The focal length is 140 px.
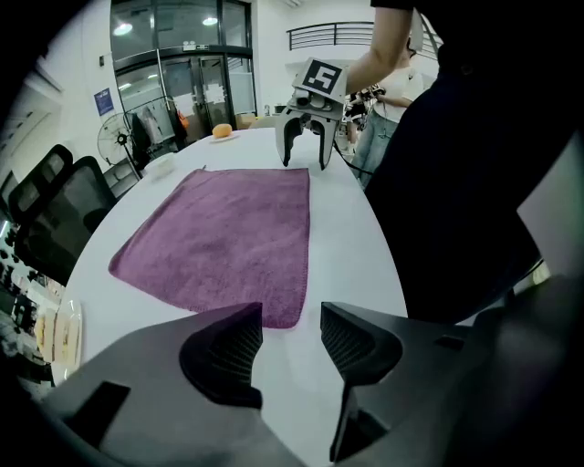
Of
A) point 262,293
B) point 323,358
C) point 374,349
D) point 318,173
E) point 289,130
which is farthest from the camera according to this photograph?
point 318,173

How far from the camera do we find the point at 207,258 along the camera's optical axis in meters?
0.14

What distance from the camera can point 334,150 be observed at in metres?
0.38

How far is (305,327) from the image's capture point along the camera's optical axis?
103mm

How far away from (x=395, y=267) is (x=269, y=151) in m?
0.40

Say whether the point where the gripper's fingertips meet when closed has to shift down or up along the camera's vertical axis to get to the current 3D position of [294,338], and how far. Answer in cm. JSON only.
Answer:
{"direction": "down", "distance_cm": 3.4}

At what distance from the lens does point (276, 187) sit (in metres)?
0.23

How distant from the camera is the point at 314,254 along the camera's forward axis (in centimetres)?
15.0

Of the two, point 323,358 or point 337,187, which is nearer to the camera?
point 323,358

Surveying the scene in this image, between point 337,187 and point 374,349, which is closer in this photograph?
point 374,349

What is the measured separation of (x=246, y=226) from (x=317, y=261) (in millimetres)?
99

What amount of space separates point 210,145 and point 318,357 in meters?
0.71

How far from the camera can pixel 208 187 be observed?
0.24 m

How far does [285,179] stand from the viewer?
252 millimetres

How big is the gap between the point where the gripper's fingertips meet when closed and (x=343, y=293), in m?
0.04

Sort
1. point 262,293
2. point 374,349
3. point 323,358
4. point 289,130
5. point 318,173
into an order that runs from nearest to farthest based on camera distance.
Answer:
point 374,349
point 323,358
point 262,293
point 289,130
point 318,173

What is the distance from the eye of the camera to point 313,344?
0.09m

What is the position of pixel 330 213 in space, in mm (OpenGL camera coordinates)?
(56, 29, -192)

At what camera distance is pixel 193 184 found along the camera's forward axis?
9.85 inches

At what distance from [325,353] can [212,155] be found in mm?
533

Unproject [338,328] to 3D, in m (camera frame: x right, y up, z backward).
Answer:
(0.029, -0.059, -0.073)

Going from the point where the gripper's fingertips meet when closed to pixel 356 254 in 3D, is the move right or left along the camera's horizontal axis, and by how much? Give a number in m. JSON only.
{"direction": "right", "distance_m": 0.066}

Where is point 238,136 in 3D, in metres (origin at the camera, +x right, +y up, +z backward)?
(-0.245, 0.452, -0.535)

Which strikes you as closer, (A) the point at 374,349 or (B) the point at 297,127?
(A) the point at 374,349

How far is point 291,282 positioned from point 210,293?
0.08 m

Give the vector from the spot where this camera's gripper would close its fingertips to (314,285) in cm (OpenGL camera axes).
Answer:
(1.4, 0.4, -1.8)

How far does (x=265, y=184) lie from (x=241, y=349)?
236 mm
